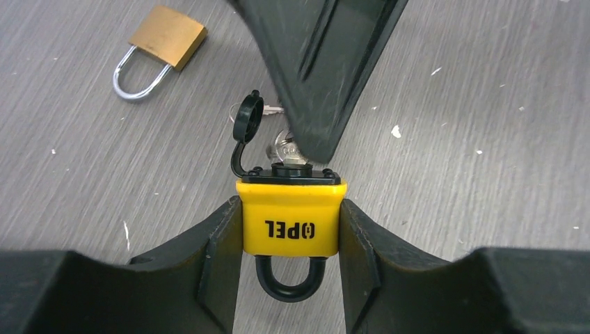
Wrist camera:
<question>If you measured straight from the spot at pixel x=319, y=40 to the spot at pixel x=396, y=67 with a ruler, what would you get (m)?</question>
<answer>It comes to 0.171 m.</answer>
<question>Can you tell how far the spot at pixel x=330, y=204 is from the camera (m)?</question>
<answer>Maybe 0.129 m.</answer>
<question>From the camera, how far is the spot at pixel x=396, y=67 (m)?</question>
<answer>Roughly 0.260 m from the viewpoint.</answer>
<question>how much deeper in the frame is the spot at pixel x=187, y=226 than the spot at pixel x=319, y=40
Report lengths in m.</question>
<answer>The spot at pixel x=187, y=226 is 0.136 m farther back.</answer>
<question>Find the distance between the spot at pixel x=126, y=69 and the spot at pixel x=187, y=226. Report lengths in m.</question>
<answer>About 0.181 m apart.</answer>
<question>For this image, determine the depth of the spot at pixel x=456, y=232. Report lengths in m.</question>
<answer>Close to 0.215 m.</answer>
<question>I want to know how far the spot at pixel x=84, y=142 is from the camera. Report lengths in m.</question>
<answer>Roughly 0.290 m.</answer>
